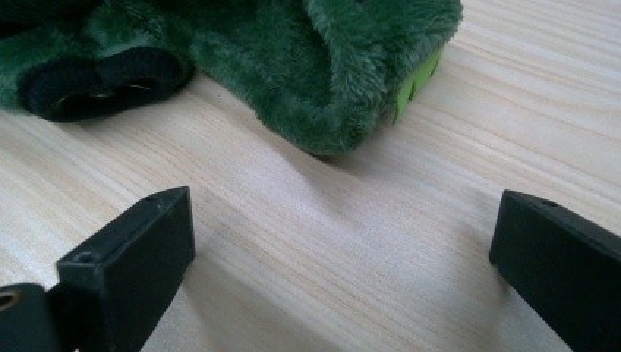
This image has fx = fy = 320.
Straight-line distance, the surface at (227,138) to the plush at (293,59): 3.7 centimeters.
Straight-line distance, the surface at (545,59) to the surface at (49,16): 19.4 centimeters.
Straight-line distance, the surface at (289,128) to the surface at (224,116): 3.2 centimeters.
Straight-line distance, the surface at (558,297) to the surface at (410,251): 3.9 centimeters.
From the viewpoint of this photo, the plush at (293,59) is 10.9 centimeters away.
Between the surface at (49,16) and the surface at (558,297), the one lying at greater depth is the surface at (49,16).
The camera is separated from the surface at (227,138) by 11.8 centimeters.
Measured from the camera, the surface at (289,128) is 10.6 centimeters away.
